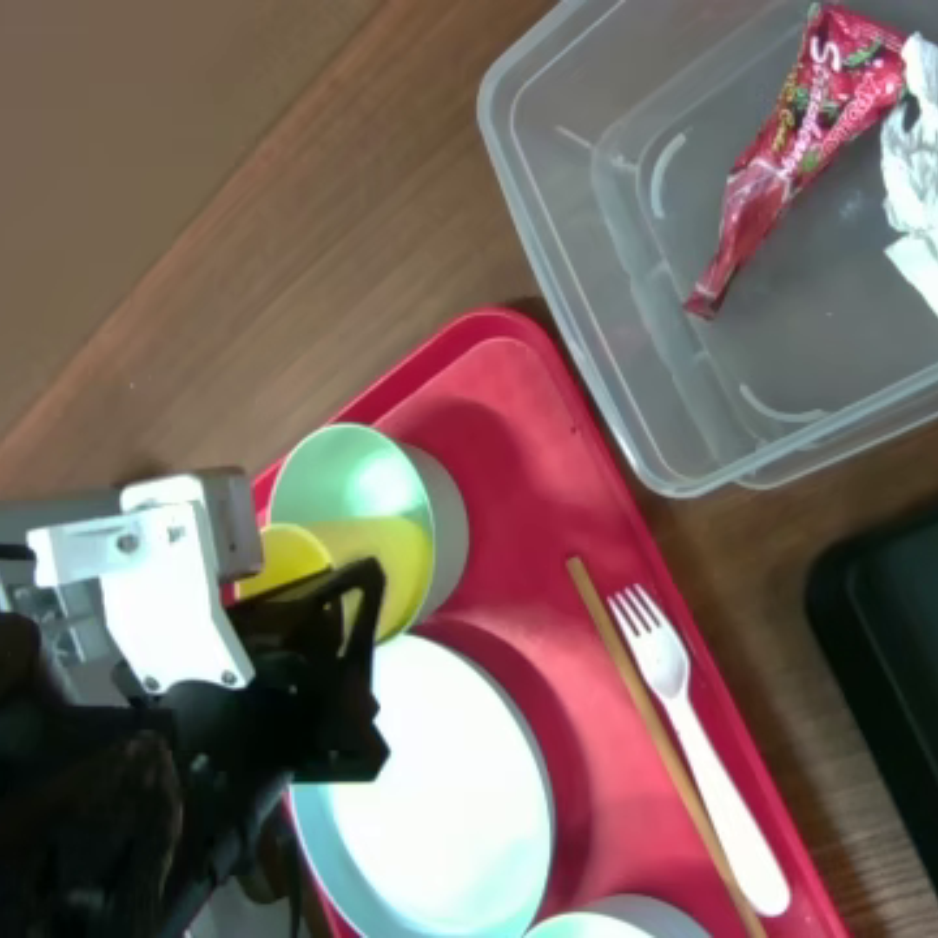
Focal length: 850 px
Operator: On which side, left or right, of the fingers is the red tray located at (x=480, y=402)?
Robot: left
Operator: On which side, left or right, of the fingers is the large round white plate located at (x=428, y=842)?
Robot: left
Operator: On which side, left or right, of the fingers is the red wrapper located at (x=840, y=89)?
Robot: right
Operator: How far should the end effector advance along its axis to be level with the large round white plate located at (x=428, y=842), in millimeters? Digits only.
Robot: 272
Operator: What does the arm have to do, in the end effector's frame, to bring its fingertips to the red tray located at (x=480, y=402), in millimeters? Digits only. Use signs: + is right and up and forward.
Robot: [-56, -86, 355]
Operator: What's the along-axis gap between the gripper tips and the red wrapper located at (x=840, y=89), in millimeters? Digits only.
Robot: 303
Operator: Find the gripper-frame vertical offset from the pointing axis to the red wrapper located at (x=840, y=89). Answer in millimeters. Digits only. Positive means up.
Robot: 69
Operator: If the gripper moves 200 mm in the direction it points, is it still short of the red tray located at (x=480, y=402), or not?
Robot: yes
